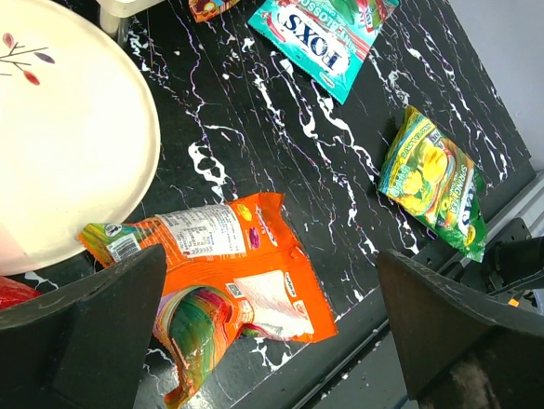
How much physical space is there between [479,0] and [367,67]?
34.4 centimetres

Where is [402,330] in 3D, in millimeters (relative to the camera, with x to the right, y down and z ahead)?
(44, 43, 121)

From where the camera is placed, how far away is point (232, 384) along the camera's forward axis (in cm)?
27.6

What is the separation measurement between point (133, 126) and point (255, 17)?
0.636 ft

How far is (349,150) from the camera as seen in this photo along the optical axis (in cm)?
40.6

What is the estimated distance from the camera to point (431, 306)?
0.100 metres

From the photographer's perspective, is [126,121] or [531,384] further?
[126,121]

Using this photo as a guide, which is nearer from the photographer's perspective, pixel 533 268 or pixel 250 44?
pixel 250 44

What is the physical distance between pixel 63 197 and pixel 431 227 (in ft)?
1.231

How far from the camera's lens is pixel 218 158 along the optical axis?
32.5 centimetres

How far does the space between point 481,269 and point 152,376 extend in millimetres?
399

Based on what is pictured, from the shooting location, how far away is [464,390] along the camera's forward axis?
0.082 meters

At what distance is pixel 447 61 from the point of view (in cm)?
56.8

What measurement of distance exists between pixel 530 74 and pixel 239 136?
0.575 meters

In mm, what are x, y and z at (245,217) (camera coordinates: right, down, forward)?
(-21, 10, 291)

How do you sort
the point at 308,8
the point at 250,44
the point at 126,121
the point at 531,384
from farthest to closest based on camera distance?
the point at 308,8, the point at 250,44, the point at 126,121, the point at 531,384

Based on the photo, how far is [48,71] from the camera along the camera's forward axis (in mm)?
269

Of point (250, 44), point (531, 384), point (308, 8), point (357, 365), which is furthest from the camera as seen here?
point (308, 8)

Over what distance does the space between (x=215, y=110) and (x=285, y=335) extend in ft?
0.678

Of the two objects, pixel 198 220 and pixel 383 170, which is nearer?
pixel 198 220

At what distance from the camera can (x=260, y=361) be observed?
292mm

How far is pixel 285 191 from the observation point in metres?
0.349

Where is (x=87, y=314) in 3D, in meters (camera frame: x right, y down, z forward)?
(-0.044, 0.026, 0.086)
